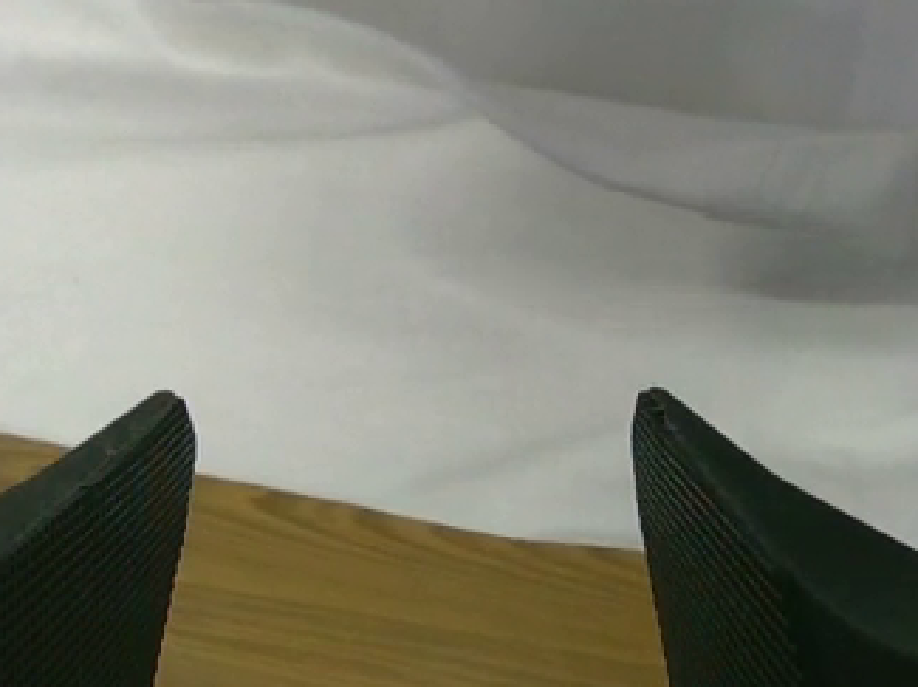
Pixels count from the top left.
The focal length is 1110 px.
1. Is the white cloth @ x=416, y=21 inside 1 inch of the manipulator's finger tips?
nope
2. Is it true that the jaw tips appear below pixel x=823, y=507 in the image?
nope
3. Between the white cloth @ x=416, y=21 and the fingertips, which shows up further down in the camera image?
the fingertips
